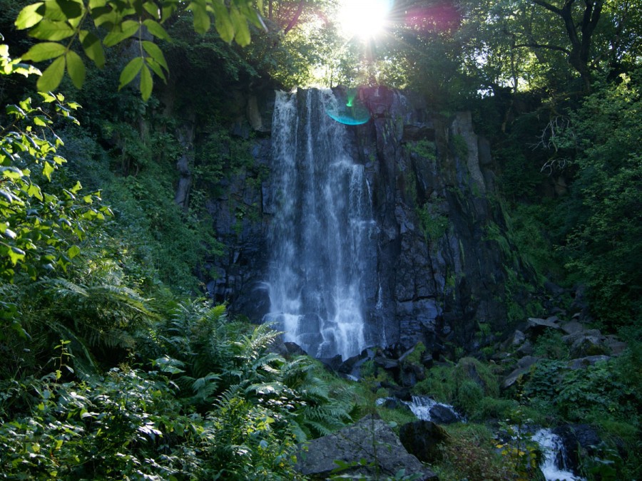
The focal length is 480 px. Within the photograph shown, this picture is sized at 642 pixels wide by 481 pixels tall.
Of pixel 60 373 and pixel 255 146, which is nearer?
pixel 60 373

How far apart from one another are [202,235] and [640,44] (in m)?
20.3

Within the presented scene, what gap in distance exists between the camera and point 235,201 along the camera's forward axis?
1864 cm

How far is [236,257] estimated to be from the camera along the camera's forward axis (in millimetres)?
17844

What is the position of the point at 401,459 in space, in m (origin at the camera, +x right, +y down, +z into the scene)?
(0.78, 2.12, 4.70)

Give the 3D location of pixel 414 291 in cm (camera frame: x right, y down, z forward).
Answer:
(339, 184, 1762)

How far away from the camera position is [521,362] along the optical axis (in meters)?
13.3

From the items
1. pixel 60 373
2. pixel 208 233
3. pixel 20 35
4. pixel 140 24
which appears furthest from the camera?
pixel 208 233

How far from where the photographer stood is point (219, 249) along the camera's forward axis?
17.0 meters

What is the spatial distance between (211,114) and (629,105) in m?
15.0

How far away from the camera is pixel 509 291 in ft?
59.6

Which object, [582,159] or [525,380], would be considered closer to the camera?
[525,380]

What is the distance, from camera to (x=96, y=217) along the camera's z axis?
12.3 ft

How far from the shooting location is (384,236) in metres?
18.6

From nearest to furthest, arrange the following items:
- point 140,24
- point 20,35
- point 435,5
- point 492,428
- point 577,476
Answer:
point 140,24 → point 577,476 → point 492,428 → point 20,35 → point 435,5

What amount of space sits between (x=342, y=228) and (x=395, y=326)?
429 centimetres

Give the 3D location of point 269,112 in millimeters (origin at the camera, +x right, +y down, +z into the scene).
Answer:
(-2141, -5287, 20062)

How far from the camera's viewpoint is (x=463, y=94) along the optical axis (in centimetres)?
2205

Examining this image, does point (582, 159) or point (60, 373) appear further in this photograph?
point (582, 159)

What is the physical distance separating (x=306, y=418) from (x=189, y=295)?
6053 mm

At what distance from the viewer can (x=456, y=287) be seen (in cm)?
1784

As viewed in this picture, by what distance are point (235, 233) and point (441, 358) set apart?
8.53 m

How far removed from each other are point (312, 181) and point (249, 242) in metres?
3.61
